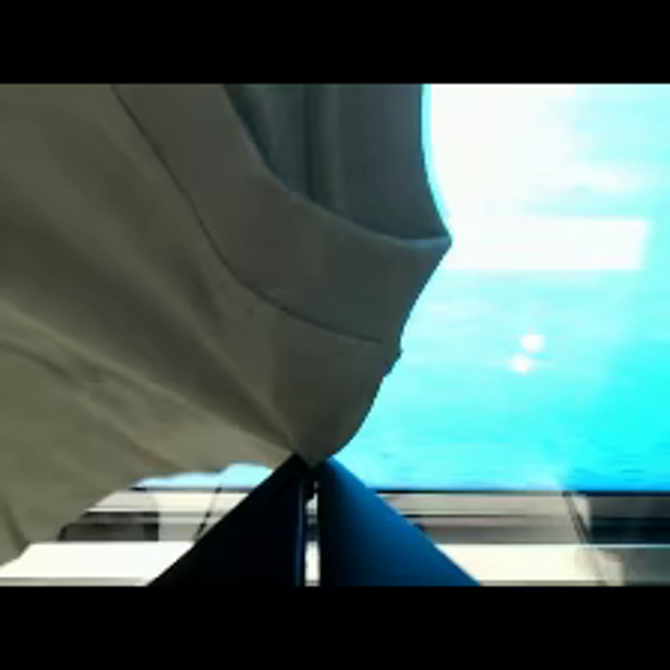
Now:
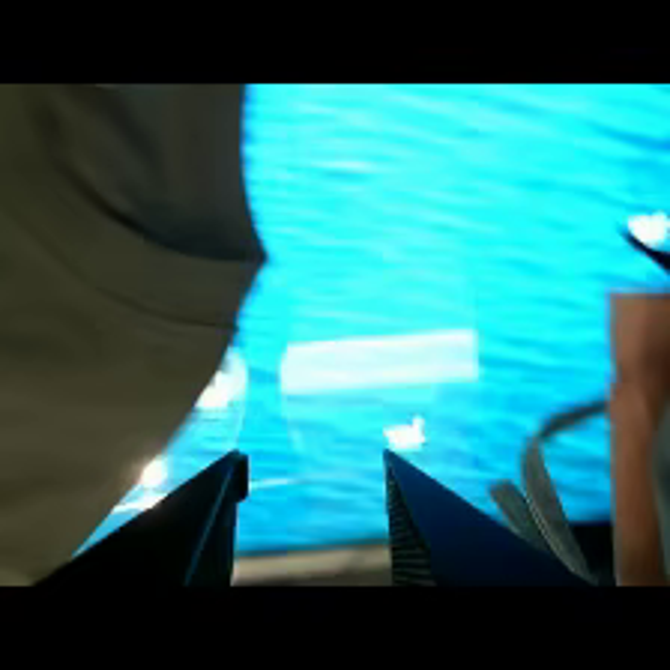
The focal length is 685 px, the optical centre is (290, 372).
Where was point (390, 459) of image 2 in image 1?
on the gripper
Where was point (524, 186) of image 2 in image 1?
out of view
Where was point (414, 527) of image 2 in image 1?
on the gripper
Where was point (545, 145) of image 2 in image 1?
out of view
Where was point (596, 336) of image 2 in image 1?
out of view
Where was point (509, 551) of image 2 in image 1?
on the gripper
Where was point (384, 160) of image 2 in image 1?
out of view
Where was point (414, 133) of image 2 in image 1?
out of view
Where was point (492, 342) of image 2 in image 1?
out of view
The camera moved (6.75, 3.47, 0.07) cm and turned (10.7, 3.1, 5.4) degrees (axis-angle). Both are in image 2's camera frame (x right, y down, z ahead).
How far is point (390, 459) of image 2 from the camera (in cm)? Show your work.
In image 1: it moves with the camera, so can't triangulate
Depth by eye ≈ 16.1 cm
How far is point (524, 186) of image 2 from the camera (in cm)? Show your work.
In image 1: out of view, so can't triangulate
Depth by eye ≈ 28.2 cm
